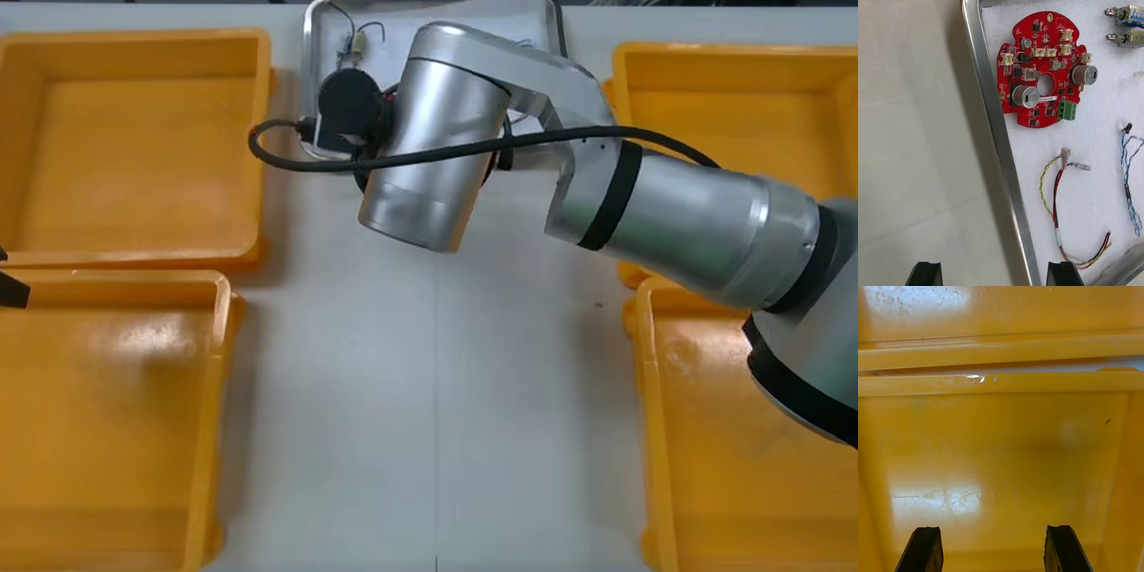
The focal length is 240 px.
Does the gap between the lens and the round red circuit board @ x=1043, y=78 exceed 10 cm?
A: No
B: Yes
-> B
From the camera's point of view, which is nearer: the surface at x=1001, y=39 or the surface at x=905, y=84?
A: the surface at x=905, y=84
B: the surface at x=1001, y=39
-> A
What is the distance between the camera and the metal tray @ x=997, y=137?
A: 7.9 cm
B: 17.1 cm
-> B
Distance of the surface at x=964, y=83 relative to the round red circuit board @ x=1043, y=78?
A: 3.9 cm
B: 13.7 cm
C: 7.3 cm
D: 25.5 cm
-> C
